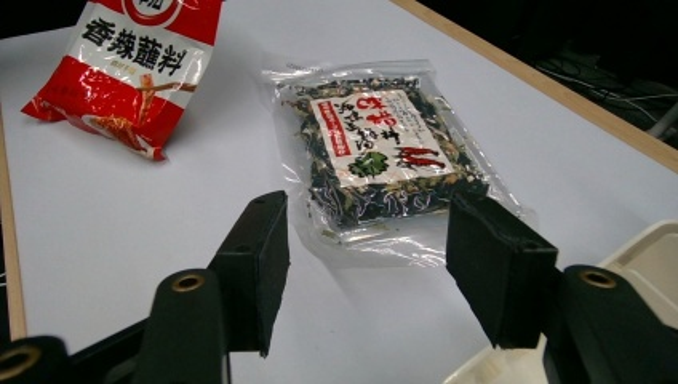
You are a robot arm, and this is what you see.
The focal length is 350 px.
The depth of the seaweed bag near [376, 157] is 0.289 metres.
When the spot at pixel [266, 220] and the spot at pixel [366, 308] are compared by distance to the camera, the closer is the spot at pixel [266, 220].
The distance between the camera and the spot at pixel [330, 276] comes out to 0.238 metres.
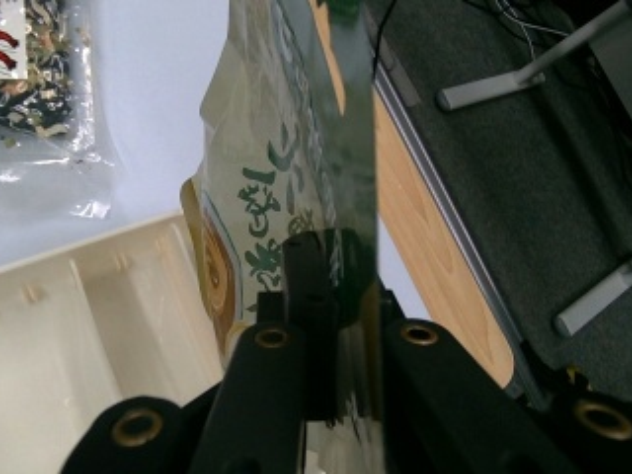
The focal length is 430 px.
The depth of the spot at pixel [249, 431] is 0.052 metres.
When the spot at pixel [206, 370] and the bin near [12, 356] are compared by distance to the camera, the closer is the bin near [12, 356].
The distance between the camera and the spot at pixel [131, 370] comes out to 0.240 metres.
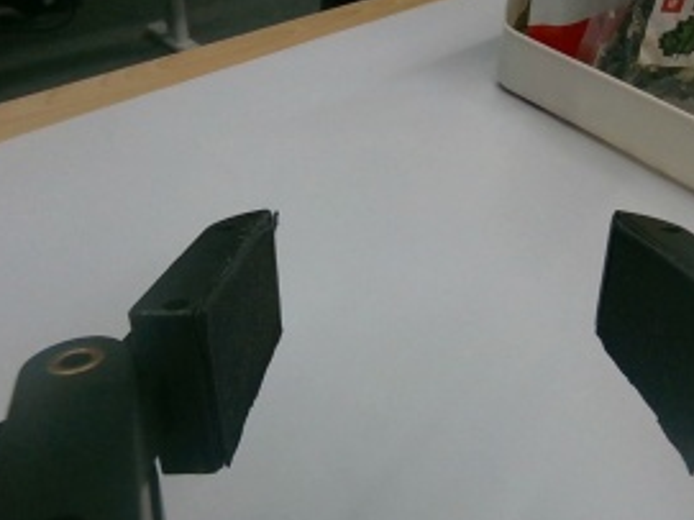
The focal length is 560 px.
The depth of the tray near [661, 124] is 0.349 metres.
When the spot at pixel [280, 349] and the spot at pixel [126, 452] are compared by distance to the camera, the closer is the spot at pixel [126, 452].
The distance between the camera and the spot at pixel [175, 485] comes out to 0.204 metres.
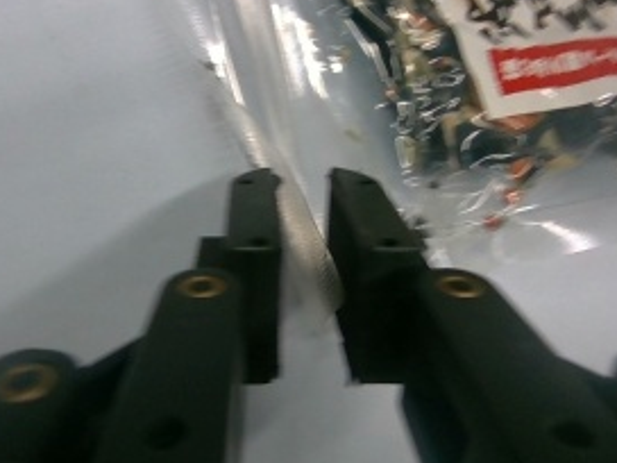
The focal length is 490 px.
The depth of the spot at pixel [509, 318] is 0.068 metres.
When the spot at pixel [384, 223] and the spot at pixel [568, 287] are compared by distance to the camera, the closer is the spot at pixel [384, 223].
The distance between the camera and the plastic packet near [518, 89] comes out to 0.135 metres.
